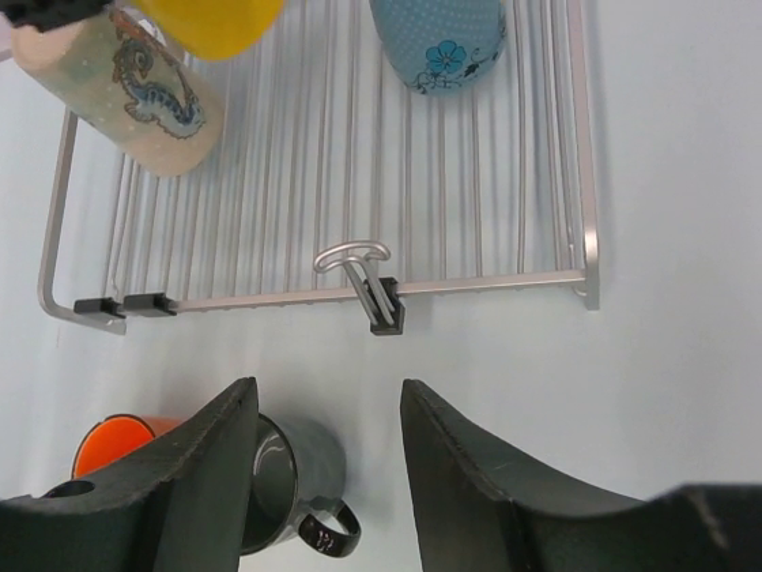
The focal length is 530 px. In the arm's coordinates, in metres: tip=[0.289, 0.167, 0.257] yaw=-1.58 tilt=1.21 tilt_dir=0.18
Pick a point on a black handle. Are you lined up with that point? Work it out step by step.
Black handle: pixel (334, 544)
Spot straight below the gripper: (492, 440)
Gap right in the picture ≈ -0.082 m
Gap up in the picture ≈ -0.061 m
Picture right, in the arm's axes = (cos(yaw), sin(yaw)) = (cos(-1.58), sin(-1.58)) = (-0.009, -1.000)
Picture up, in the arm's axes = (-sin(yaw), cos(yaw)) = (1.000, -0.009)
Move = gap right × picture right + gap up × picture up = -0.082 × (-0.009, -1.000) + (-0.061) × (1.000, -0.009) = (-0.060, 0.083) m
New position = tip + move = (0.289, 0.167) + (-0.060, 0.083) = (0.229, 0.250) m
Distance to move = √((-0.060)² + 0.083²) = 0.102 m
Lined up (within 0.02 m)? 0.102 ≥ 0.02, so no
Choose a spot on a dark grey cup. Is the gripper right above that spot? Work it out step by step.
Dark grey cup: pixel (297, 477)
Spot straight below the gripper: (492, 440)
Gap right in the picture ≈ -0.099 m
Gap up in the picture ≈ -0.023 m
Picture right, in the arm's axes = (cos(yaw), sin(yaw)) = (cos(-1.58), sin(-1.58)) = (-0.009, -1.000)
Picture up, in the arm's axes = (-sin(yaw), cos(yaw)) = (1.000, -0.009)
Move = gap right × picture right + gap up × picture up = -0.099 × (-0.009, -1.000) + (-0.023) × (1.000, -0.009) = (-0.022, 0.099) m
New position = tip + move = (0.289, 0.167) + (-0.022, 0.099) = (0.267, 0.266) m
Distance to move = √((-0.022)² + 0.099²) = 0.101 m
Lined up (within 0.02 m)? 0.101 ≥ 0.02, so no
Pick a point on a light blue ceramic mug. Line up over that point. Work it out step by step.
Light blue ceramic mug: pixel (442, 44)
Spot straight below the gripper: (492, 440)
Gap right in the picture ≈ 0.010 m (measured in the arm's xy plane; from this camera angle, the point appears left of the landing spot)
Gap up in the picture ≈ 0.234 m
Picture right, in the arm's axes = (cos(yaw), sin(yaw)) = (cos(-1.58), sin(-1.58)) = (-0.009, -1.000)
Picture up, in the arm's axes = (-sin(yaw), cos(yaw)) = (1.000, -0.009)
Move = gap right × picture right + gap up × picture up = 0.010 × (-0.009, -1.000) + 0.234 × (1.000, -0.009) = (0.234, -0.012) m
New position = tip + move = (0.289, 0.167) + (0.234, -0.012) = (0.523, 0.155) m
Distance to move = √(0.234² + (-0.012)²) = 0.234 m
Lined up already (within 0.02 m)? 0.234 ≥ 0.02, so no
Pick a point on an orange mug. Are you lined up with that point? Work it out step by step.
Orange mug: pixel (119, 435)
Spot straight below the gripper: (492, 440)
Gap right in the picture ≈ -0.264 m
Gap up in the picture ≈ 0.009 m
Picture right, in the arm's axes = (cos(yaw), sin(yaw)) = (cos(-1.58), sin(-1.58)) = (-0.009, -1.000)
Picture up, in the arm's axes = (-sin(yaw), cos(yaw)) = (1.000, -0.009)
Move = gap right × picture right + gap up × picture up = -0.264 × (-0.009, -1.000) + 0.009 × (1.000, -0.009) = (0.011, 0.264) m
New position = tip + move = (0.289, 0.167) + (0.011, 0.264) = (0.300, 0.431) m
Distance to move = √(0.011² + 0.264²) = 0.264 m
Lined up (within 0.02 m)? 0.264 ≥ 0.02, so no
